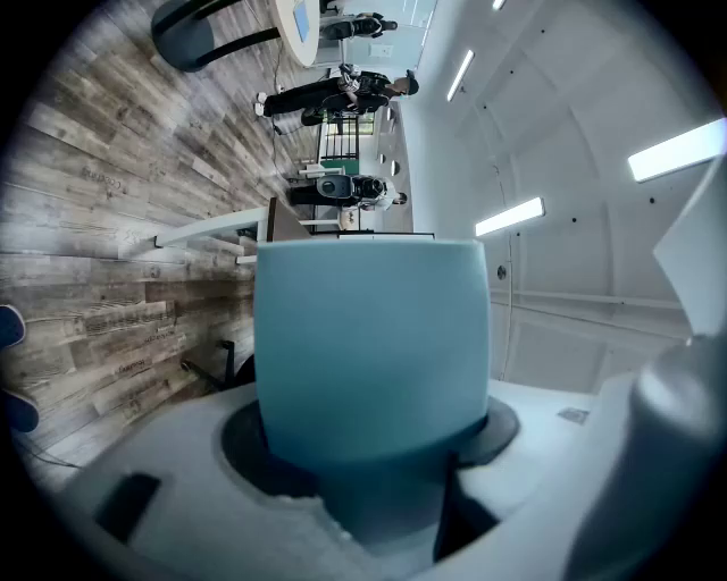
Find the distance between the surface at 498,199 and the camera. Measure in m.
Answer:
2.75
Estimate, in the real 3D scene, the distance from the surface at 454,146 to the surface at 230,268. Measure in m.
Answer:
5.35
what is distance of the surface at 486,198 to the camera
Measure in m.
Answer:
3.07
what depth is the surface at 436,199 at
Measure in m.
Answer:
3.50
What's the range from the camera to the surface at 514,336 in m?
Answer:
2.36
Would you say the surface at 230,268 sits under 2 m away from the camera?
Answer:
yes
